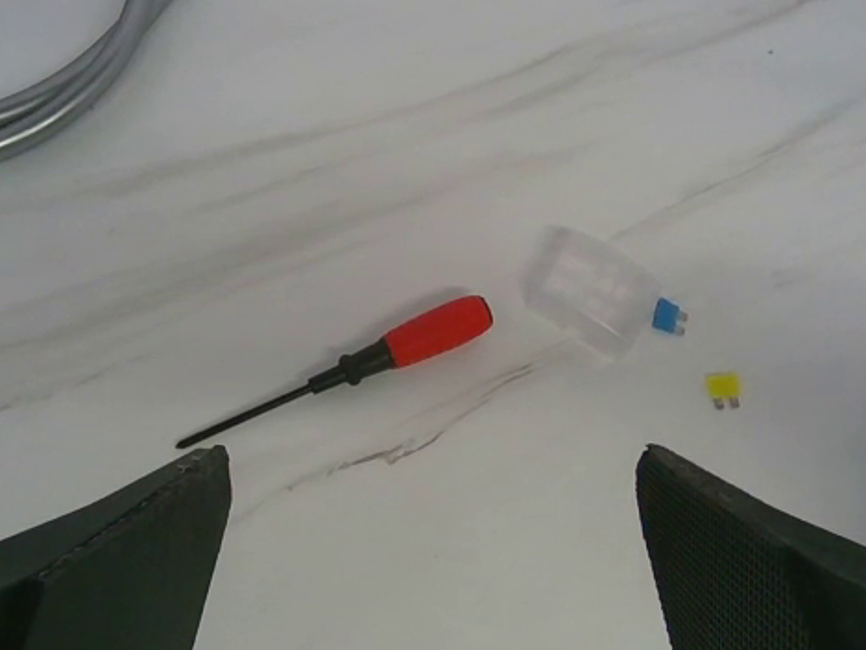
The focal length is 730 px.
Can you tell me the distance from the gripper's fingers to the yellow fuse seen at (724, 383)? approximately 0.307 metres
Measured only along the gripper's pointing direction, how far away from the fingertips is the red-handled screwdriver? approximately 0.170 metres
0.45 metres forward along the gripper axis — would that still leave it short of the blue fuse seen at (667, 314)? (Y/N) N
Please say whether the red-handled screwdriver lies to the right of the robot's hand. (Y/N) Y
The blue fuse seen at (667, 314) sits on which side of the fingers, left or right? right
